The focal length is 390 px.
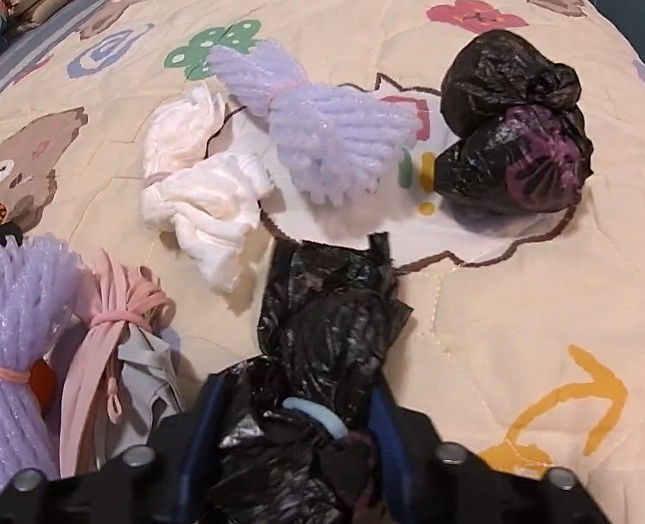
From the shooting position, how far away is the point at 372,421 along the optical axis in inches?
3.96

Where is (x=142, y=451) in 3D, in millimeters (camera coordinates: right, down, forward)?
(-40, 42, 72)

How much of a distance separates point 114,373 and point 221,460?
6.5 cm

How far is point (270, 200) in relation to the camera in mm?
184

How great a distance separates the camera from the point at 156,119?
207 mm

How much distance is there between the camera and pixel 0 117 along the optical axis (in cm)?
35.1

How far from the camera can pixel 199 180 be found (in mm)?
172

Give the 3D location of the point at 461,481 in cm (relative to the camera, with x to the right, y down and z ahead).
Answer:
(3.0, 4.5, 6.7)

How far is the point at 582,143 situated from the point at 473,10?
0.226 metres

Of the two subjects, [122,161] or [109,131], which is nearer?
[122,161]

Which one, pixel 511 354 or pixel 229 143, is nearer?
pixel 511 354

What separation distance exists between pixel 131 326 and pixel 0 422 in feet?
0.228

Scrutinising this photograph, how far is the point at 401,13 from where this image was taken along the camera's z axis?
0.280 m

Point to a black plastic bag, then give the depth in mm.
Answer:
[312,381], 109 mm

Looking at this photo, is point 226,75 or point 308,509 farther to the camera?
point 226,75

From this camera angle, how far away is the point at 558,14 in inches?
10.45

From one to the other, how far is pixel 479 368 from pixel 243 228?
107 mm

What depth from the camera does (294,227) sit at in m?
0.172
